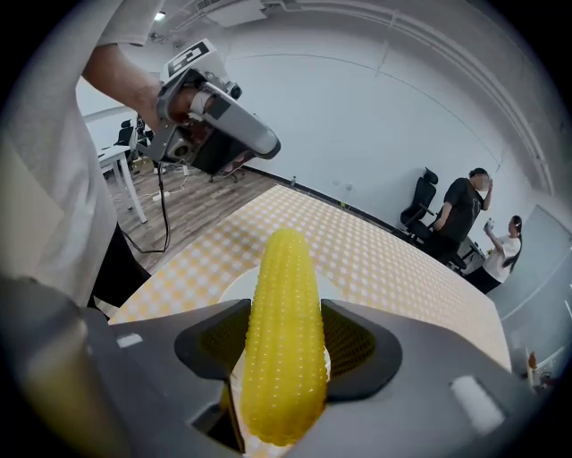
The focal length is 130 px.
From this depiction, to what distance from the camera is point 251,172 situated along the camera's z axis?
236.5 cm

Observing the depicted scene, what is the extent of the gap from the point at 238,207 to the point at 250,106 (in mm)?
1841

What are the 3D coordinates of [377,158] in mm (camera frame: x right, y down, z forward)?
(1286, -1000, 1555)

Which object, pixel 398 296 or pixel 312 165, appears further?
pixel 312 165

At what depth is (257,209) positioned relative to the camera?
28.5 centimetres

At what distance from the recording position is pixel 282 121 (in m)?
1.770

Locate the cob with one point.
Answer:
[284, 340]

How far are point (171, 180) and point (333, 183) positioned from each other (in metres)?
2.559

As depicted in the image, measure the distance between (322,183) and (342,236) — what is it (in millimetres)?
2021

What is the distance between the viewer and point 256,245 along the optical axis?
22.3cm

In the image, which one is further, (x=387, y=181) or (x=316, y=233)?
(x=387, y=181)

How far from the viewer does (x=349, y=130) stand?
4.966ft

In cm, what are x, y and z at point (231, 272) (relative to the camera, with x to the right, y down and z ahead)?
(-7.9, 6.1, 18.0)

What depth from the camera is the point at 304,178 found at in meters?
2.172

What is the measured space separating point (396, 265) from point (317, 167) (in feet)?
6.715

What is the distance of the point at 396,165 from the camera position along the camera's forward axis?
4.863 feet

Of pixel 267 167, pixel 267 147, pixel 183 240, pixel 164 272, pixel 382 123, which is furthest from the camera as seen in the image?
pixel 267 167

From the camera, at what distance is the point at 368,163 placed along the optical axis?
5.394 feet
